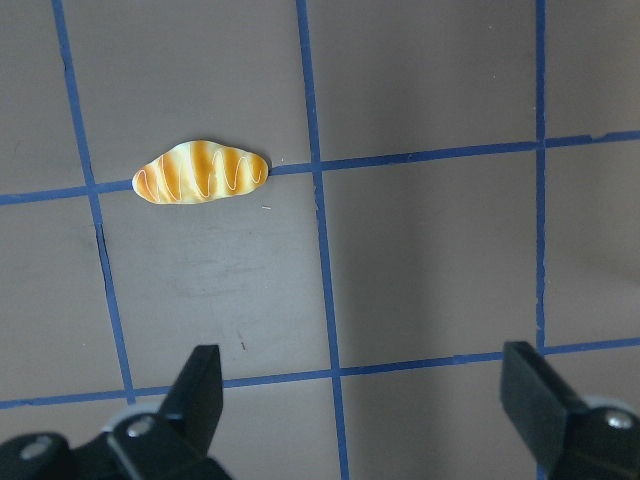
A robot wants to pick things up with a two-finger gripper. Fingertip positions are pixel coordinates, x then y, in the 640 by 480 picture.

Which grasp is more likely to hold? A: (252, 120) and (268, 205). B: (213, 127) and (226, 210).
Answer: B

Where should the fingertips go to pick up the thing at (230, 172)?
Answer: [[192, 130], [210, 209]]

